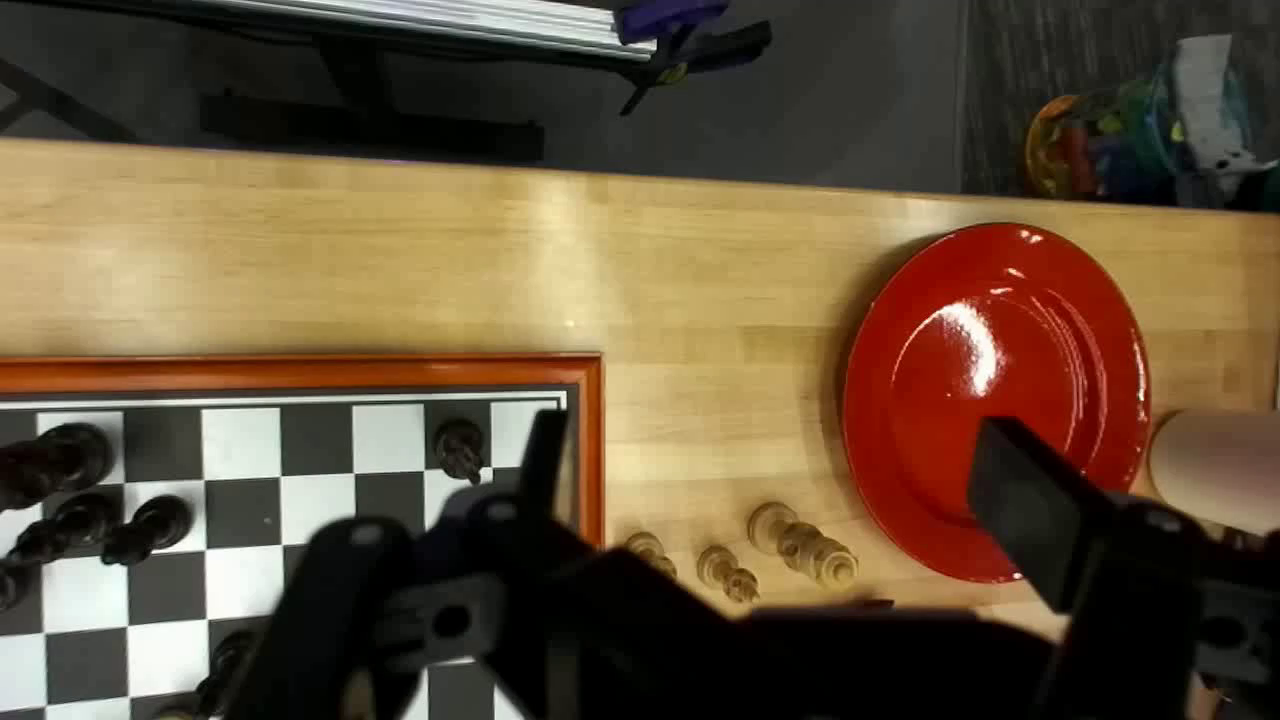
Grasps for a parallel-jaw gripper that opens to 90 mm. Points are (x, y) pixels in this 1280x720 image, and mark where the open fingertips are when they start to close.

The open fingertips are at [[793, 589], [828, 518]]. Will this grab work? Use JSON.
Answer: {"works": true}

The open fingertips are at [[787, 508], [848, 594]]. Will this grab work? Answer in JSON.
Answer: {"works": true}

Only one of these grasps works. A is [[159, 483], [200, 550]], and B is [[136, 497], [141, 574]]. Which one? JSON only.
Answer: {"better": "B", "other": "slips"}

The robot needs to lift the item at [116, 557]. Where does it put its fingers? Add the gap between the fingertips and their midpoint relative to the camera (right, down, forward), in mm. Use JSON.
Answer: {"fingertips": [[126, 500], [168, 567]], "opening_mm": 41, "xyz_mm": [-258, 91, 384]}

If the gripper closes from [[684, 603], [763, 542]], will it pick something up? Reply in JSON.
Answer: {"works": false, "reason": "blocked"}

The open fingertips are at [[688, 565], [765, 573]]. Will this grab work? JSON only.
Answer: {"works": false, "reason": "blocked"}

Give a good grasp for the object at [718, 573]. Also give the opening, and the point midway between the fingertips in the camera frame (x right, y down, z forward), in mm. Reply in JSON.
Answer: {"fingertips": [[713, 607], [734, 542]], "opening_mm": 44, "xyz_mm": [54, 140, 481]}

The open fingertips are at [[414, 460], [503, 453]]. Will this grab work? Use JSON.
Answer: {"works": true}

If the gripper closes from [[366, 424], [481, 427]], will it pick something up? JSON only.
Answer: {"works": false, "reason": "slips"}

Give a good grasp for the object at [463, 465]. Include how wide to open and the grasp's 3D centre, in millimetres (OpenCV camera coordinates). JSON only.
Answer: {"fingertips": [[418, 448], [499, 450]], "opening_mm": 46, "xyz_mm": [-106, 52, 430]}

